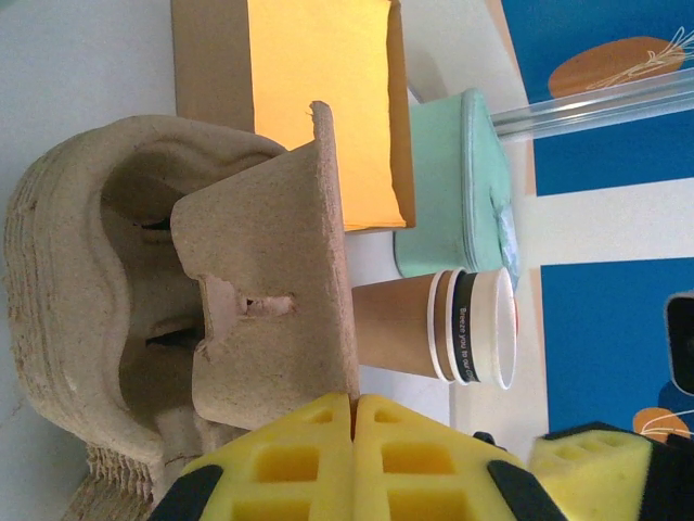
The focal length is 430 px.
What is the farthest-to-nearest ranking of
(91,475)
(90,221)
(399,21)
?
(399,21), (91,475), (90,221)

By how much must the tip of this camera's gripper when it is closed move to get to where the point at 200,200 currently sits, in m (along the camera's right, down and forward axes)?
(-0.042, -0.051, 0.022)

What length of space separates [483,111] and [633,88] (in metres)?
0.269

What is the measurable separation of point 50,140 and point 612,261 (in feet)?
2.198

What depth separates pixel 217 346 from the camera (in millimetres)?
113

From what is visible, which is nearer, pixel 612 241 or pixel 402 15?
pixel 402 15

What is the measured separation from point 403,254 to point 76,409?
1.271 feet

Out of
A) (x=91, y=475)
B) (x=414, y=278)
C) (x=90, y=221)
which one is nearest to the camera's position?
(x=90, y=221)

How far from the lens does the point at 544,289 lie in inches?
25.42

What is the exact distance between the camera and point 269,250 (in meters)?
0.103

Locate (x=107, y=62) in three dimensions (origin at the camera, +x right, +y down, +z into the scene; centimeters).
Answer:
(-11.2, -9.2, 19.7)

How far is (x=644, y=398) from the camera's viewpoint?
1.849ft

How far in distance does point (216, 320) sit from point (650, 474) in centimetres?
17.2

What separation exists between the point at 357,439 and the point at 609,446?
14.2 cm

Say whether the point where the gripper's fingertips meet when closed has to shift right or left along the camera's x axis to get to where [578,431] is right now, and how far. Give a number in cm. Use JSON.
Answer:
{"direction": "right", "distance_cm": 9.5}

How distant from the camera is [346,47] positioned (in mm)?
319

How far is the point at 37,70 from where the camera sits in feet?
0.560

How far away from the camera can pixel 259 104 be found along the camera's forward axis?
0.231m

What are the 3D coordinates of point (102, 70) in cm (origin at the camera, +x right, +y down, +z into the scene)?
(-11.3, -8.8, 19.5)

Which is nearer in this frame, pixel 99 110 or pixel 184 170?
pixel 184 170

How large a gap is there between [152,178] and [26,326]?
0.172ft

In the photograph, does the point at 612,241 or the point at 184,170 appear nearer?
the point at 184,170

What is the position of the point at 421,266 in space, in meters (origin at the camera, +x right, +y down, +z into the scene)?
(0.080, 0.007, 0.464)

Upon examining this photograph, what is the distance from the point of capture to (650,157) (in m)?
0.609

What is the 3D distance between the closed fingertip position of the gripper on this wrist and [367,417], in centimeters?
1.5

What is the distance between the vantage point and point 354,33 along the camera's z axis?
32.9 centimetres

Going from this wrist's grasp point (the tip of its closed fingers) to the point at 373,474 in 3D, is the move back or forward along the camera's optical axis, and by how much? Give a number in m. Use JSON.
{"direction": "back", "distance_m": 0.033}
